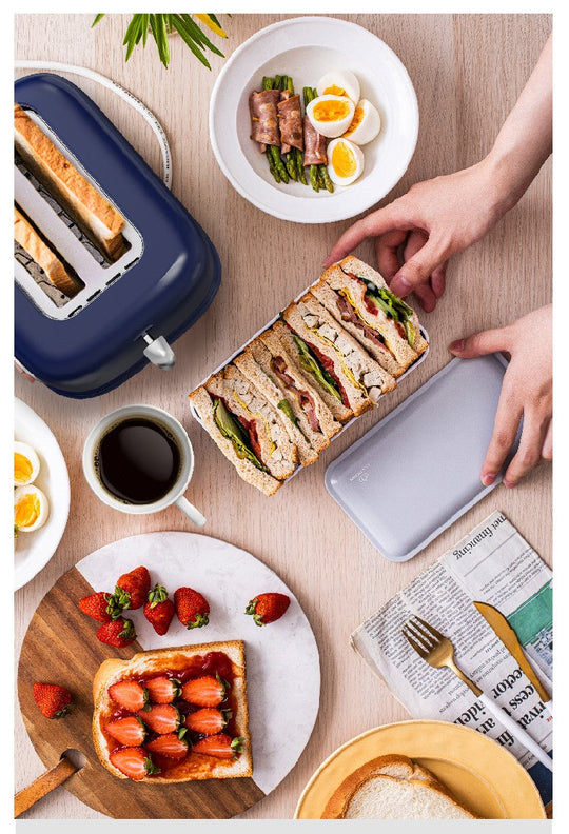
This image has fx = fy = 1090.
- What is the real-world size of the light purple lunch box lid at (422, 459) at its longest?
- 0.190 metres
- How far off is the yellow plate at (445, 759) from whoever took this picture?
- 0.910 metres
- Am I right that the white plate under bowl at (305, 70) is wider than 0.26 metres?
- no
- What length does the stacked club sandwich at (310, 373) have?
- 0.188 metres
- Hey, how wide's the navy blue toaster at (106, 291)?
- 0.148 metres
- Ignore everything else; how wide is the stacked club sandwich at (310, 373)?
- 0.099 metres
